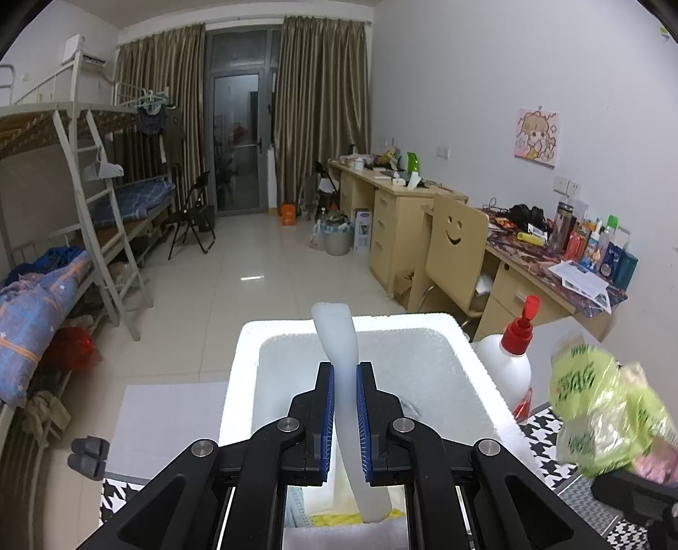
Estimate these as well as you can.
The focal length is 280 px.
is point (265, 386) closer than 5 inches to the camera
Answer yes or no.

no

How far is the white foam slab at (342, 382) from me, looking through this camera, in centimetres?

11.5 centimetres.

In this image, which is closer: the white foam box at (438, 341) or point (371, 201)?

The white foam box at (438, 341) is closest.

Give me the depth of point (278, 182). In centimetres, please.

I'd say 334.1 centimetres.

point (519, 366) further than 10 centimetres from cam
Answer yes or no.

yes

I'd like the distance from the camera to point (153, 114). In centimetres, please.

179.7 centimetres from the camera.

